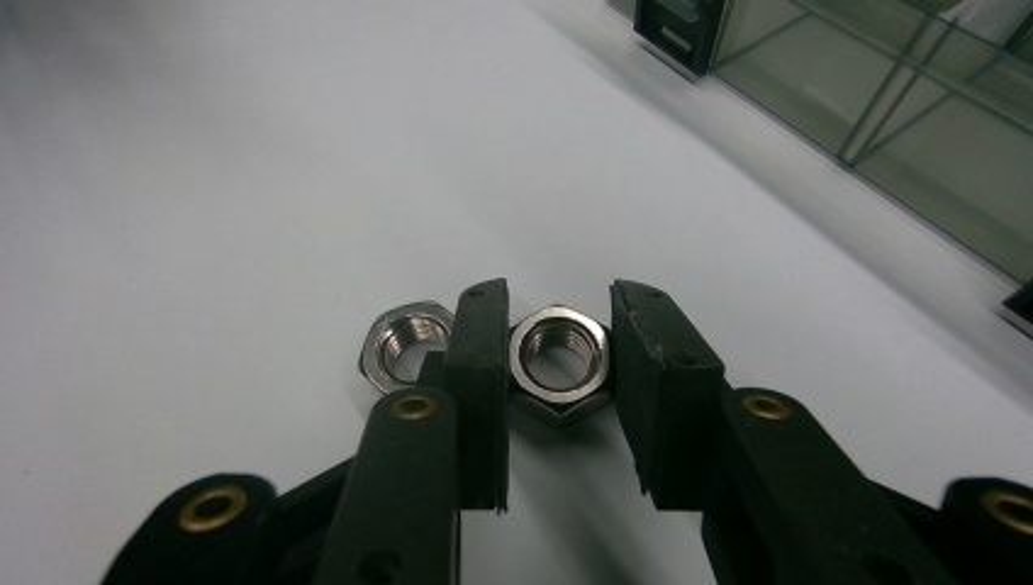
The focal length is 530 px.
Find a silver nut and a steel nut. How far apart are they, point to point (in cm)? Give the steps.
Silver nut: pixel (415, 325), depth ≈ 9.9 cm
Steel nut: pixel (564, 374), depth ≈ 10.2 cm
Difference across the image ≈ 3.0 cm
Depth difference = 10.2 - 9.9 = 0.3 cm
Straight-line distance = sqrt(difference across the image^2 + depth difference^2) = sqrt(3.0^2 + 0.3^2) = 3.0 cm
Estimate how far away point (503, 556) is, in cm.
9.6
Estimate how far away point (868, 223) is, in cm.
12.8
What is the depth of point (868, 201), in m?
0.131
